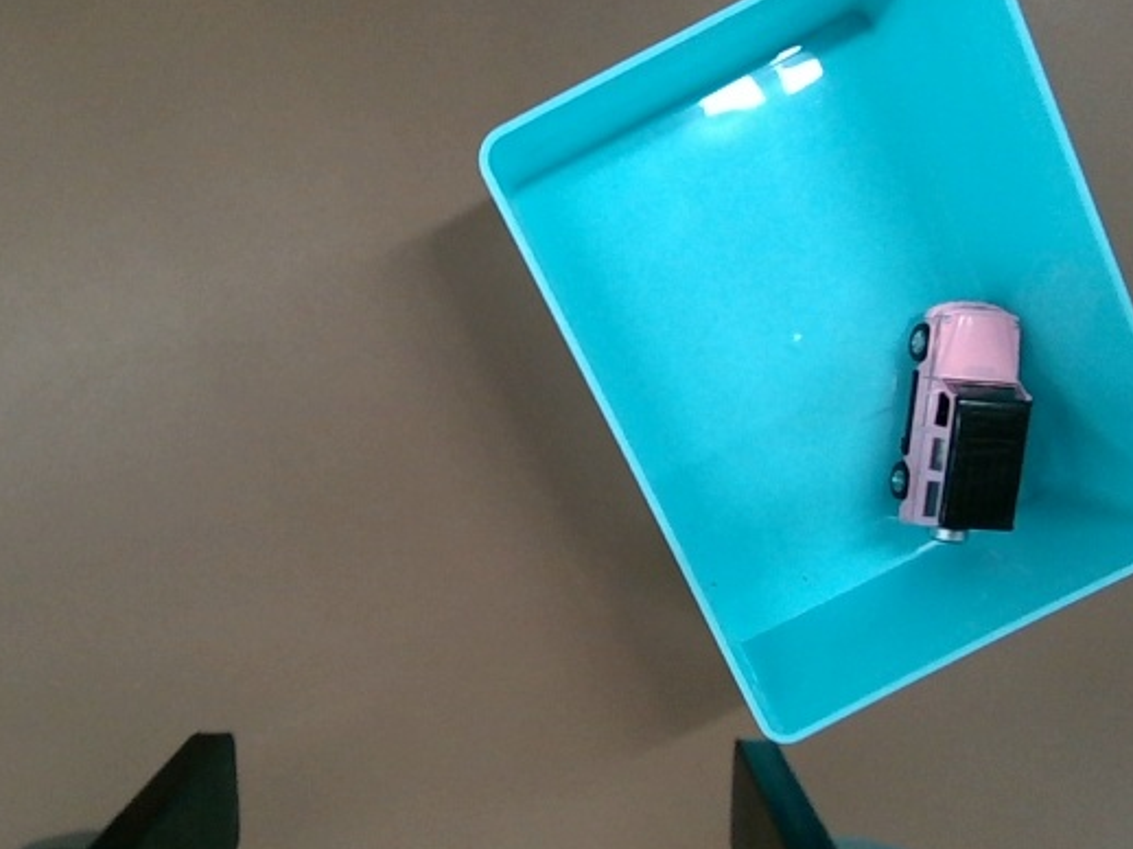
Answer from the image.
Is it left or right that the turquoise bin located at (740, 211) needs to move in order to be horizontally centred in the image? left
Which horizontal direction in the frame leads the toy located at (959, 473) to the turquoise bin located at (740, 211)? left
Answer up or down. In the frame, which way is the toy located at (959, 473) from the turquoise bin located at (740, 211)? down
